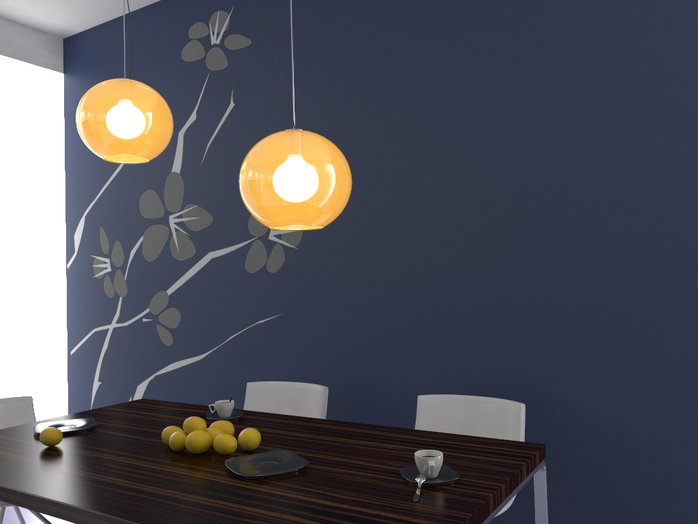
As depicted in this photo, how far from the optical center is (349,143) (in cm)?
362

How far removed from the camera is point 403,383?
3.41m

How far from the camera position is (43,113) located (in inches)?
209

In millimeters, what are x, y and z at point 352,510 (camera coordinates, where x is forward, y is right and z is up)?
(1501, 9, -617)

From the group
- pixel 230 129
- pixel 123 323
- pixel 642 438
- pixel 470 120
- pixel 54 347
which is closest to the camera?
pixel 642 438

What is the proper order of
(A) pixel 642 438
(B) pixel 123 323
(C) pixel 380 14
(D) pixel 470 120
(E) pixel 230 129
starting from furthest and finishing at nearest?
(B) pixel 123 323 > (E) pixel 230 129 > (C) pixel 380 14 > (D) pixel 470 120 > (A) pixel 642 438

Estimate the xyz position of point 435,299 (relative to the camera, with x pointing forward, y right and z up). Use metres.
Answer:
(3.31, 0.48, -0.21)

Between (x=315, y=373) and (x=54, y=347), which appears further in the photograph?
(x=54, y=347)

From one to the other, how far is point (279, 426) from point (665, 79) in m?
2.28

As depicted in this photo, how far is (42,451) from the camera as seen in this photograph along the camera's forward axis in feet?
7.04

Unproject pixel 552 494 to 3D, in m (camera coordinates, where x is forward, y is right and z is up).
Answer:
(2.97, 1.00, -1.14)

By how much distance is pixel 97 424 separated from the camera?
101 inches

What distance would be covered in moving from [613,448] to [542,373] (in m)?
0.45

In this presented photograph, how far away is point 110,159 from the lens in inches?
95.3

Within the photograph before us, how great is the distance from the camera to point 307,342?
3.76 m

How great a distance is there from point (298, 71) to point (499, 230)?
5.46 ft

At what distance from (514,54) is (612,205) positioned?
924mm

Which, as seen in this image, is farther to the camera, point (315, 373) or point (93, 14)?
point (93, 14)

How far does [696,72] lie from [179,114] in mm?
3272

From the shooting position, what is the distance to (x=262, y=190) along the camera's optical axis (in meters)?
1.78

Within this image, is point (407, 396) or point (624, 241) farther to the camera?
point (407, 396)

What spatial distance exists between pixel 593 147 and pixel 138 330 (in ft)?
11.3

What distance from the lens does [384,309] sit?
137 inches
